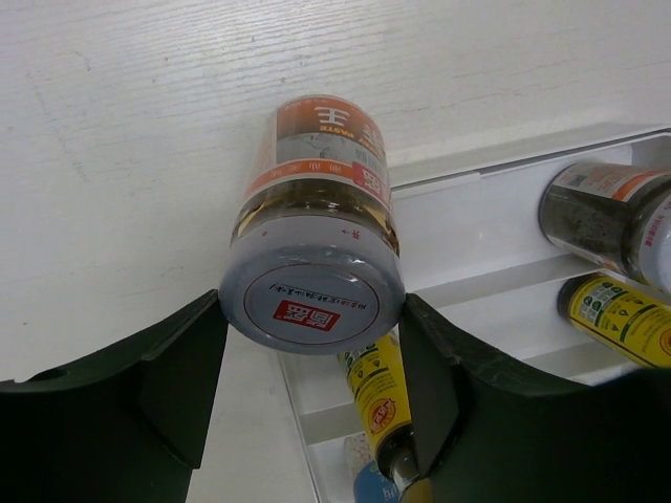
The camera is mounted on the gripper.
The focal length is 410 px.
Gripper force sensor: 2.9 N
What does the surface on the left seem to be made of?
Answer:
It looks like pale wood or a wood-grain laminate.
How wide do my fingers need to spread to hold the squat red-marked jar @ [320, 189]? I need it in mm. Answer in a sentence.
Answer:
For the squat red-marked jar @ [320, 189], the width is 55 millimeters.
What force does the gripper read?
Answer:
2.9 N
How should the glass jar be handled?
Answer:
Grip it firmly but gently and avoid dropping it, since glass can break.
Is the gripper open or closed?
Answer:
It is partly open, with its fingers held apart by the item between them.
